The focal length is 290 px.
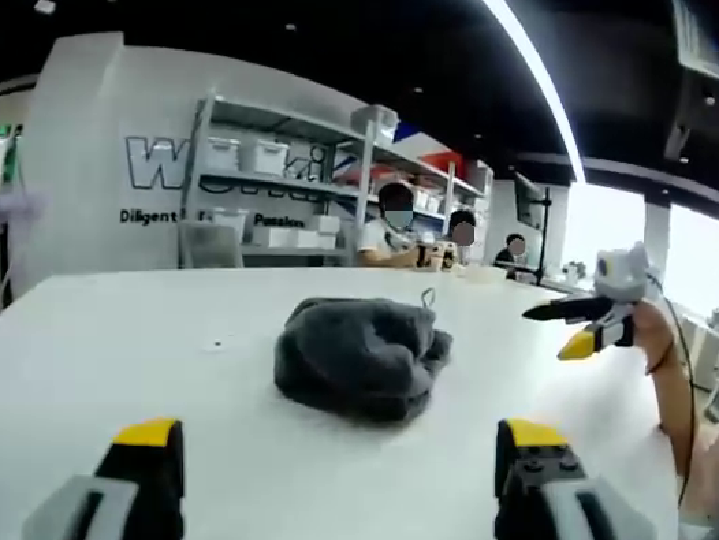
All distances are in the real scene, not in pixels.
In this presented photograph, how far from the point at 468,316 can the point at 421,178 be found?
3.808m

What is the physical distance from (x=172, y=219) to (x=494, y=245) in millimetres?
5570

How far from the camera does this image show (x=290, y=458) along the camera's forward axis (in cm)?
18.3

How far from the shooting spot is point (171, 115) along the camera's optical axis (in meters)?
1.828

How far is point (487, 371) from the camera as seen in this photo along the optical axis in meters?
0.374

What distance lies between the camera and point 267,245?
7.225ft

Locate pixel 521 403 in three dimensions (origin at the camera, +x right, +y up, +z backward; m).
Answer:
(0.203, -0.161, -0.286)

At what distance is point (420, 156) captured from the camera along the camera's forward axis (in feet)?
14.055

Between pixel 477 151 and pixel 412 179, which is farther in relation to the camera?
pixel 477 151

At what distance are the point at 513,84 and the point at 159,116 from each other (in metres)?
3.723

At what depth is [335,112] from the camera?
9.918 feet

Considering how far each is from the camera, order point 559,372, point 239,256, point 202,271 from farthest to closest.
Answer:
point 239,256, point 202,271, point 559,372

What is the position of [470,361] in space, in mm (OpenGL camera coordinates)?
(175, -139, -407)

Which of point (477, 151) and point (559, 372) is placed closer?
point (559, 372)

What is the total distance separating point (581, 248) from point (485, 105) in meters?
3.301

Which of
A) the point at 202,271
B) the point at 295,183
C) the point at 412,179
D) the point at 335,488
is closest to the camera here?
the point at 335,488

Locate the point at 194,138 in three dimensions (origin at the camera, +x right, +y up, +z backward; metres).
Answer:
(-1.398, 1.164, -1.998)

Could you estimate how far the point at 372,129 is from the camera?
2.528m

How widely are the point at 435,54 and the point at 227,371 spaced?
3314 millimetres

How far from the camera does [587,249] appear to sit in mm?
4261

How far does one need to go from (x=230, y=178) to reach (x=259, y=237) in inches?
25.81

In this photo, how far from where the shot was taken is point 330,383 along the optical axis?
24.7 centimetres

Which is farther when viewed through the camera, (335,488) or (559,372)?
(559,372)
